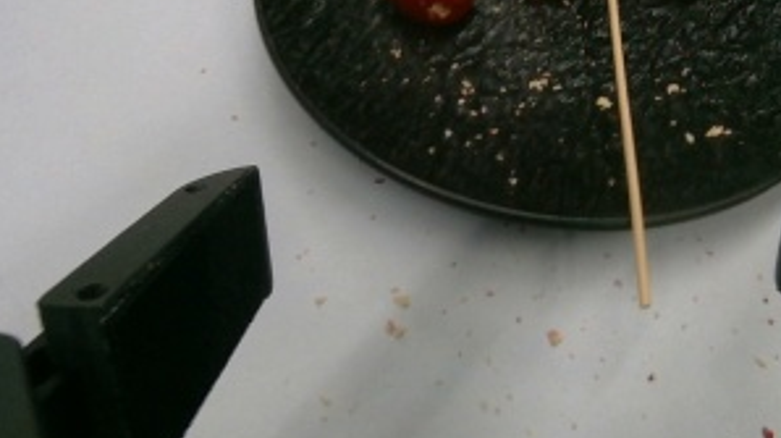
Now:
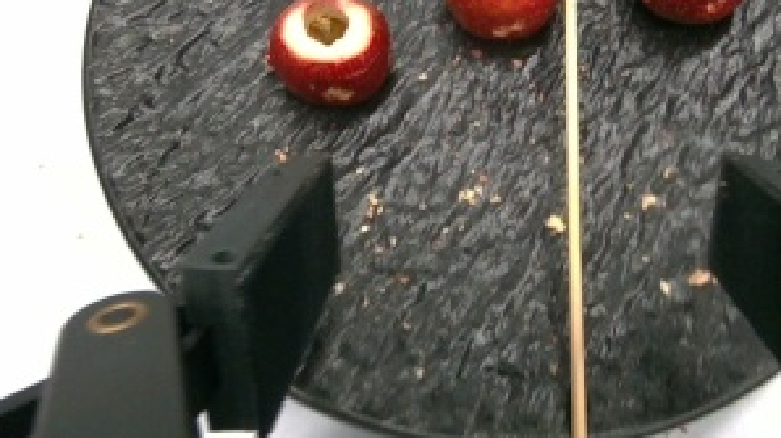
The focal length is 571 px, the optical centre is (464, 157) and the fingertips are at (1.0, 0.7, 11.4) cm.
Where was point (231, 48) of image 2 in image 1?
out of view
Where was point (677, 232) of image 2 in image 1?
[697, 107]
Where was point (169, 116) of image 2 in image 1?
[314, 22]
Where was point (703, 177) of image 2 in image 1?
[712, 74]
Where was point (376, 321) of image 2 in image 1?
[476, 154]
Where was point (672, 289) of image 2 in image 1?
[696, 140]
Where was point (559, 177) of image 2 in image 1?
[602, 75]
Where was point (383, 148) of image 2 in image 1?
[471, 53]
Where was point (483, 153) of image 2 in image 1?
[546, 59]
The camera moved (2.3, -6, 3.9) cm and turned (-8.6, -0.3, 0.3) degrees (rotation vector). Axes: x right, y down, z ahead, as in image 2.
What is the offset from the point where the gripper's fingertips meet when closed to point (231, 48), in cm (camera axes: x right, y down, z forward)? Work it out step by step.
Match in image 1: out of view, so can't triangulate
Estimated depth ≈ 14.8 cm
Right of the camera = (x - centre x) · depth / focal length = (231 - 464) · 14.8 / 571 = -6.0 cm
Down from the camera = (y - centre y) · depth / focal length = (48 - 157) · 14.8 / 571 = -2.8 cm
Offset = (right, down, depth) - fingertips = (-6.0, -2.8, 14.8) - (1.0, 0.7, 11.4) = (-7.0, -3.5, 3.4) cm
Is that point where the fingertips would close? no
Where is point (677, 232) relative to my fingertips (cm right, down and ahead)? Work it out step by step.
Match in image 1: (697, 107)
Lens distortion: small
With the camera's turn undone = (697, 107) rotated by (8.6, 0.3, -0.3) degrees = (706, 17)
Shift in y = 17 - 232 = -215 px
Pixels from centre = 17 - 157 = -140 px
Depth = (focal length · move down - pixels from centre · move ahead) / shift = (571 · (-6) - (-140) · 3.9) / (-215) = (-3426 - (-546)) / (-215) = -2880 / (-215) = 13.4 cm
Right of the camera = (x - centre x) · depth / focal length = (677 - 464) · 13.4 / 571 = 5.0 cm
Down from the camera = (y - centre y) · depth / focal length = (232 - 157) · 13.4 / 571 = 1.8 cm
Offset = (right, down, depth) - fingertips = (5.0, 1.8, 13.4) - (1.0, 0.7, 11.4) = (4.0, 1.1, 2.0) cm
Is that point where the fingertips would close? no
